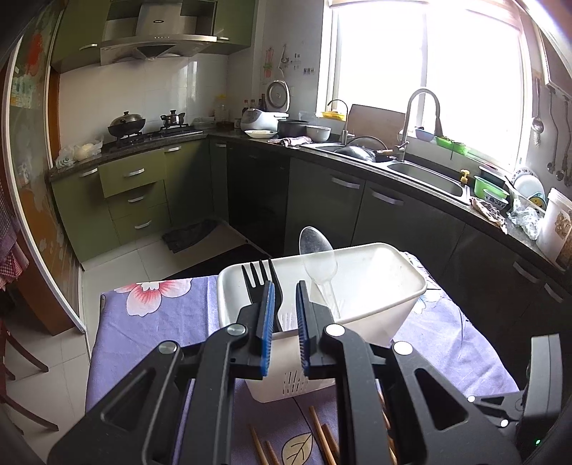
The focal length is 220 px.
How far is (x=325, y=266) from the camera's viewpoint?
16.0cm

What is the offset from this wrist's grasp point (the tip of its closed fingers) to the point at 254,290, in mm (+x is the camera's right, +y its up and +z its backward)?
(-20, -3, -12)

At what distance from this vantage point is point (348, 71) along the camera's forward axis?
1.225m

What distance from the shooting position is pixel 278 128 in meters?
1.261

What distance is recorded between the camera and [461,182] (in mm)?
796

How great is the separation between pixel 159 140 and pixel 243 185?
709mm

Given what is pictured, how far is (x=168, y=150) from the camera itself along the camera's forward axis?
1.329m

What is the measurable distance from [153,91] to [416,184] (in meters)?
2.102

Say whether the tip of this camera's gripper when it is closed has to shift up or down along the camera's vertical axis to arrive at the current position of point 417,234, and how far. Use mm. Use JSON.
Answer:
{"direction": "up", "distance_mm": 36}

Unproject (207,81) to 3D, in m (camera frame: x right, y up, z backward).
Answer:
(-0.764, 1.526, -1.704)

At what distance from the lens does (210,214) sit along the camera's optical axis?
72.76 inches

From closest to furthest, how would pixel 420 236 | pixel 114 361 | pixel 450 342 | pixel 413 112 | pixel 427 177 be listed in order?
pixel 114 361 < pixel 450 342 < pixel 420 236 < pixel 427 177 < pixel 413 112

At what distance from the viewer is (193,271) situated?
53.64 inches

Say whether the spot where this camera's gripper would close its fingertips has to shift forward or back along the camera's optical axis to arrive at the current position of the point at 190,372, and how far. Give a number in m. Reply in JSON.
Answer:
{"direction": "back", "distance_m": 0.068}

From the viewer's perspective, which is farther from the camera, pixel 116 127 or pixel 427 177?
pixel 116 127

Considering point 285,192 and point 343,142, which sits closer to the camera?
point 285,192

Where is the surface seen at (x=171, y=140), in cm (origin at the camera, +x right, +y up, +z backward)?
(-79.3, 66.7, -131.0)

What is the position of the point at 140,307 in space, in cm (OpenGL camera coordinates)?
(-22.6, -11.4, -28.0)

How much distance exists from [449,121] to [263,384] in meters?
1.465

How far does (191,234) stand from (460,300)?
5.840 ft

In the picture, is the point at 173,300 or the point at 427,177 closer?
the point at 173,300

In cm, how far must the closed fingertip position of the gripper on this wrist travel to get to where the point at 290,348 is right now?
3.7

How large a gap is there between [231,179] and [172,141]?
0.524m

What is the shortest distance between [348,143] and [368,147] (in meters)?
0.126

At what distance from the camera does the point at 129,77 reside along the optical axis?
116.5cm

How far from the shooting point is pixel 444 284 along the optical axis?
2.088 feet

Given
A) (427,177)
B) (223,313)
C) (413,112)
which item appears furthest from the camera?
(413,112)
